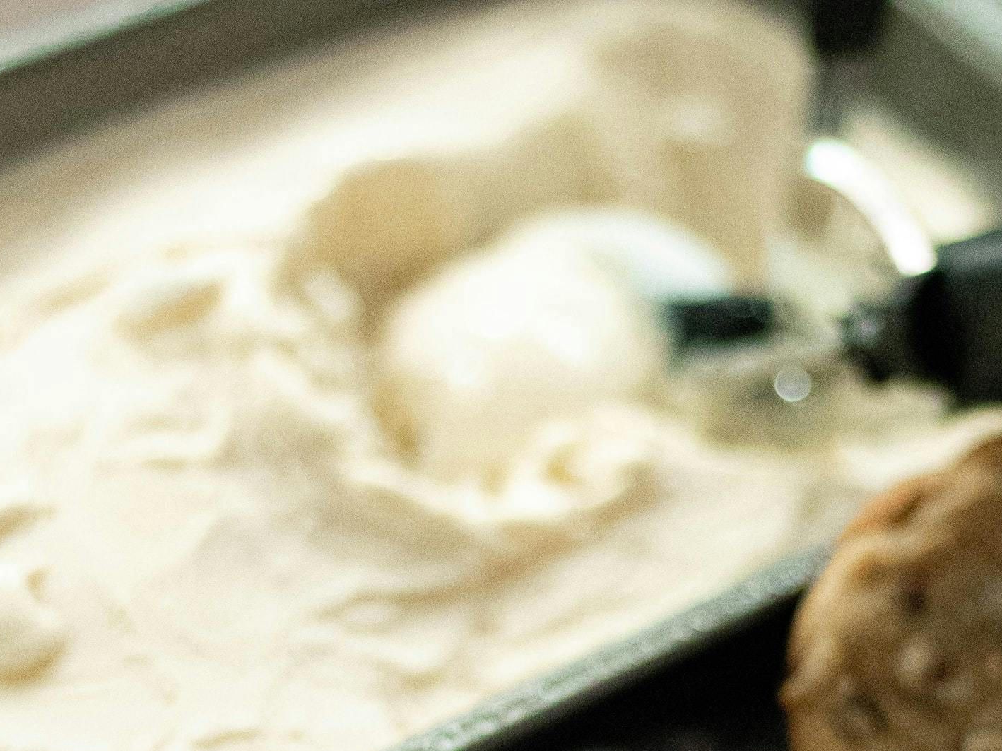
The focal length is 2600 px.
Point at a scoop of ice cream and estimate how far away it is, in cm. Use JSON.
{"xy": [511, 352], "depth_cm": 45.3}
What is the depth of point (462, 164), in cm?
48.9
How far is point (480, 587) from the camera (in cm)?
41.5
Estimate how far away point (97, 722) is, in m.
0.38
